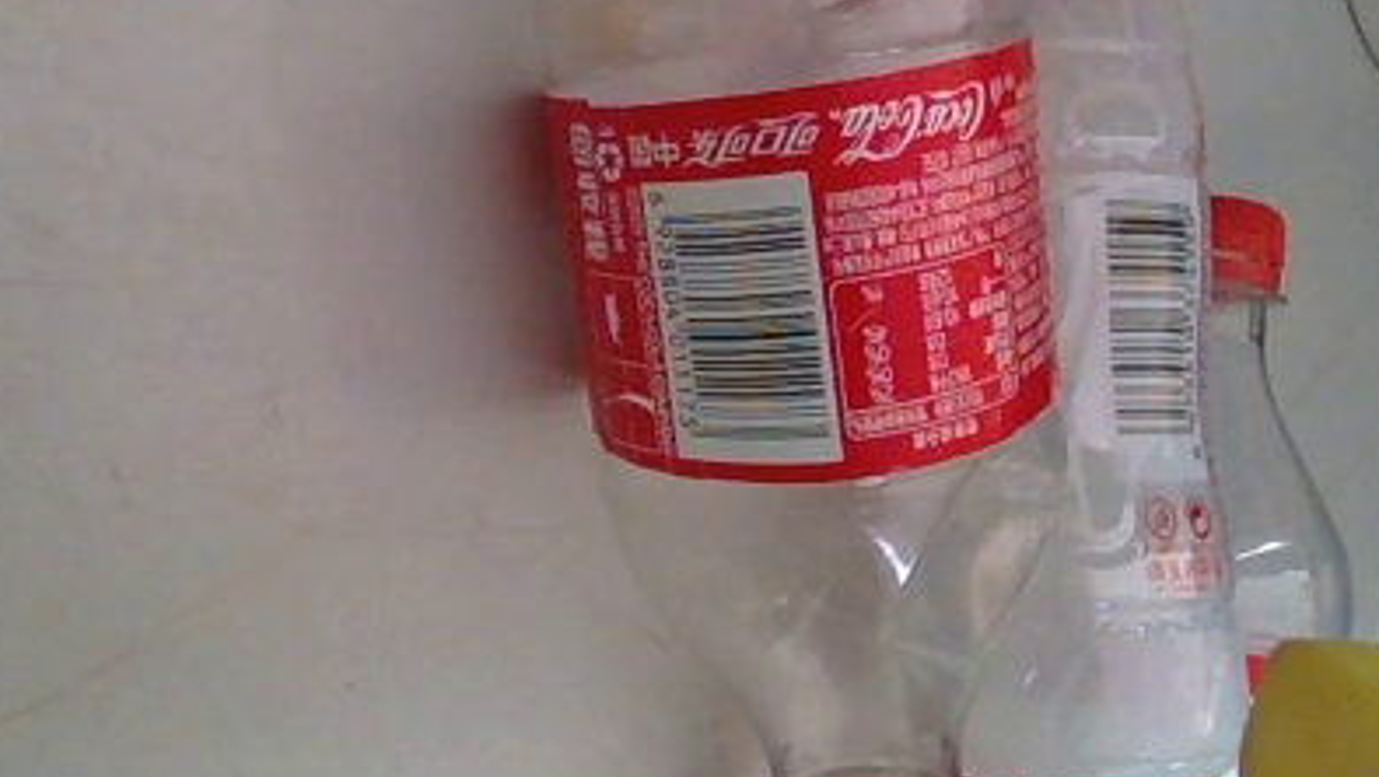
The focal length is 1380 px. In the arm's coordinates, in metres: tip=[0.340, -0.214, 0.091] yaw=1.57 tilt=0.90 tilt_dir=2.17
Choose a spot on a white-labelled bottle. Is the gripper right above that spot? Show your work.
White-labelled bottle: pixel (1114, 680)
Spot straight below the gripper: (67, 548)
Gap right in the image ≈ 0.126 m
Gap up in the image ≈ -0.032 m
Image right, in the arm's axes = (cos(yaw), sin(yaw)) = (cos(1.57), sin(1.57)) = (0.001, 1.000)
Image up, in the arm's axes = (-sin(yaw), cos(yaw)) = (-1.000, 0.001)
Move = gap right × image right + gap up × image up = 0.126 × (0.001, 1.000) + (-0.032) × (-1.000, 0.001) = (0.032, 0.126) m
New position = tip + move = (0.340, -0.214) + (0.032, 0.126) = (0.372, -0.088) m
Length of the move = √(0.032² + 0.126²) = 0.130 m
Lined up (within 0.02 m)? 0.130 ≥ 0.02, so no
